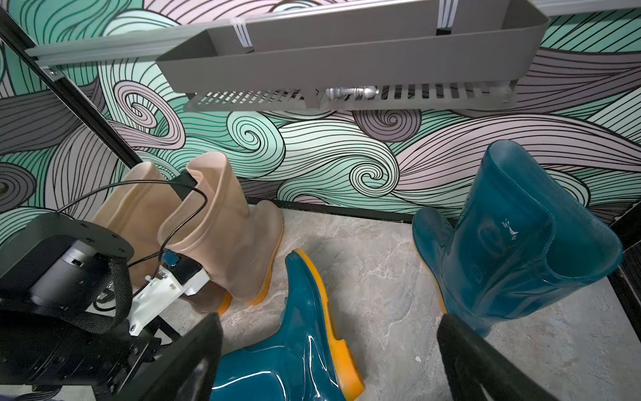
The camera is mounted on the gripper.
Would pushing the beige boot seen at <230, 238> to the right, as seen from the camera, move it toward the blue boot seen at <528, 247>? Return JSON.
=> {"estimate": "yes"}
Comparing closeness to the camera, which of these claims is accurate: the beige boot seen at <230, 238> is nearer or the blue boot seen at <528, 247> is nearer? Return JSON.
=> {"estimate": "the blue boot is nearer"}
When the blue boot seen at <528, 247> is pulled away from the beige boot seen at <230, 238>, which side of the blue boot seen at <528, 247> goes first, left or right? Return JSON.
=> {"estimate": "right"}
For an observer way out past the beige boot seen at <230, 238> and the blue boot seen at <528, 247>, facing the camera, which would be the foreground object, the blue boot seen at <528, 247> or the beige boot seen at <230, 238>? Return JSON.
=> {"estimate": "the beige boot"}
